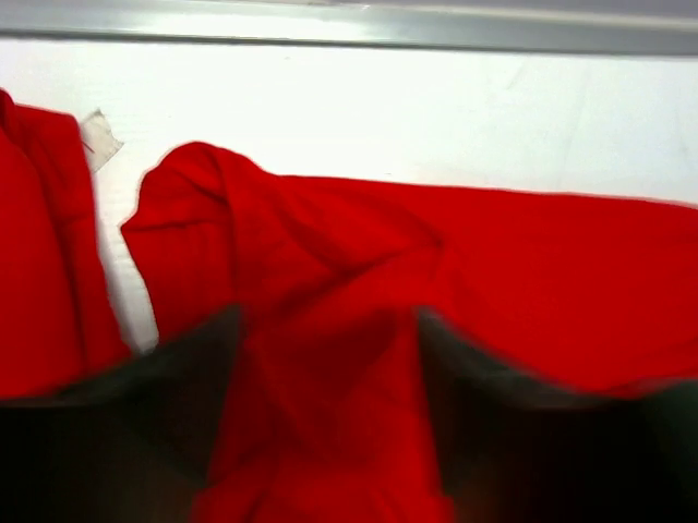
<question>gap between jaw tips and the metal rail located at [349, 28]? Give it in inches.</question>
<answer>6.9 in</answer>
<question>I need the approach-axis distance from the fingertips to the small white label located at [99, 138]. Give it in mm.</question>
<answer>97 mm</answer>
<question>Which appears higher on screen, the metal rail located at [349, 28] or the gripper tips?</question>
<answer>the metal rail located at [349, 28]</answer>
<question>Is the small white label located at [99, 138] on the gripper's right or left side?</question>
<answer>left</answer>
